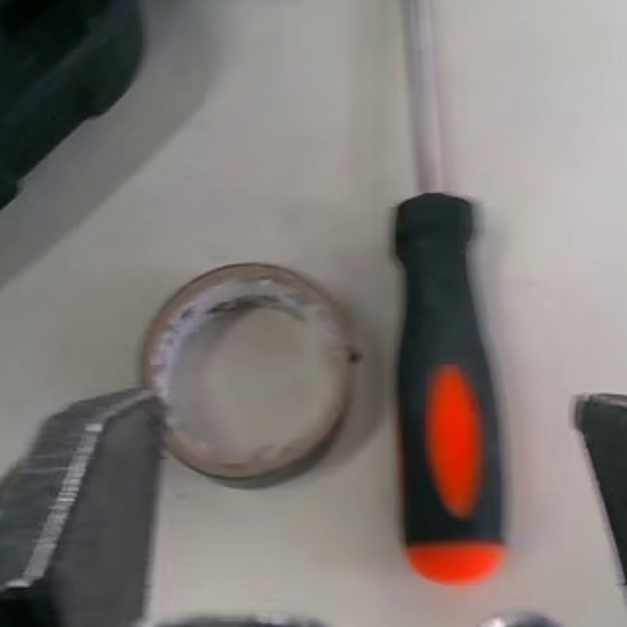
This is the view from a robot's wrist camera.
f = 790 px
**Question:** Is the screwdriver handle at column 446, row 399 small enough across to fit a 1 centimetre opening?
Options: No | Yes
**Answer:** No

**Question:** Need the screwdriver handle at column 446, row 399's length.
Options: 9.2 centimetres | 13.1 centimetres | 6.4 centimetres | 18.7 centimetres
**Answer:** 9.2 centimetres

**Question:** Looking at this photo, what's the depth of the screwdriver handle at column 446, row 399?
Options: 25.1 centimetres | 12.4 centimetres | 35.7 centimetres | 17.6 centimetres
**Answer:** 17.6 centimetres

